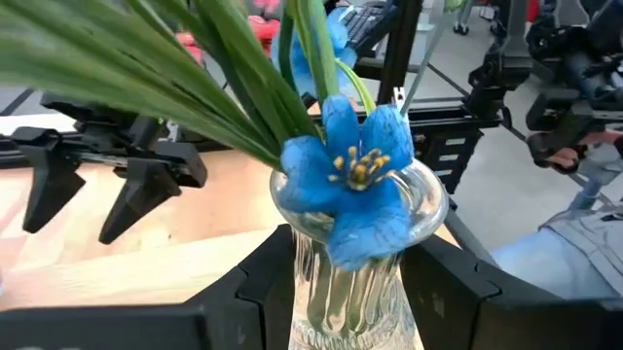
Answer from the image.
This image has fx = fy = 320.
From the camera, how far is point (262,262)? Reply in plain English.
In camera coordinates, point (262,262) has a depth of 0.077 meters.

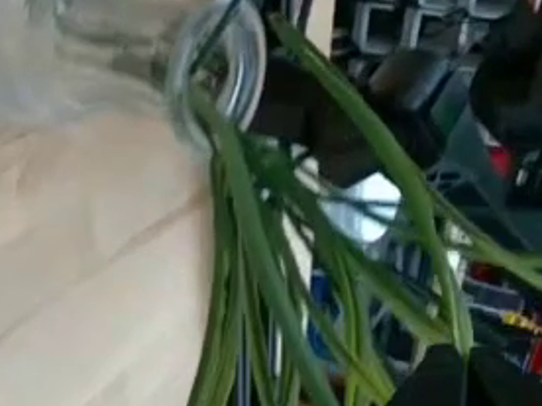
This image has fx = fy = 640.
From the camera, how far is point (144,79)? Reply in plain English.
In camera coordinates, point (144,79) has a depth of 0.202 meters.

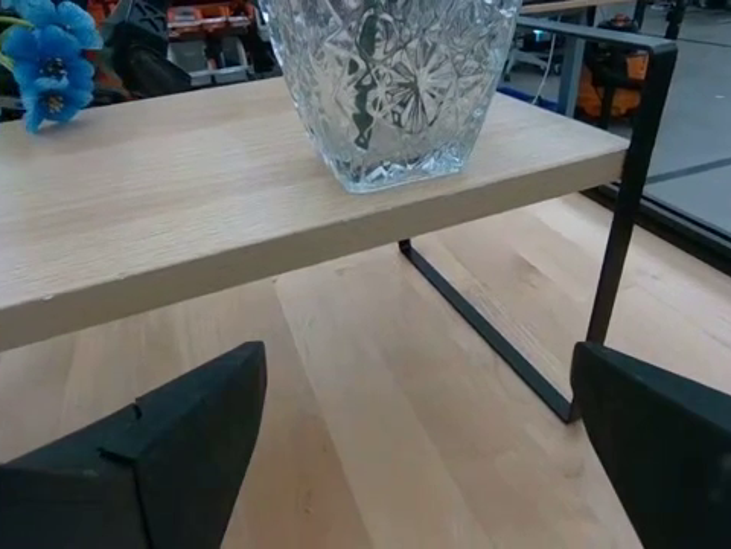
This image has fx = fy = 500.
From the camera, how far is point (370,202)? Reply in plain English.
In camera coordinates, point (370,202) has a depth of 0.151 meters.

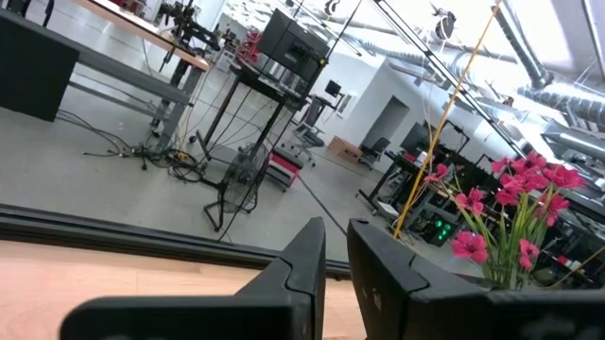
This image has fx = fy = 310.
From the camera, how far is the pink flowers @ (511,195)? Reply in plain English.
In camera coordinates, the pink flowers @ (511,195) has a depth of 0.399 meters.

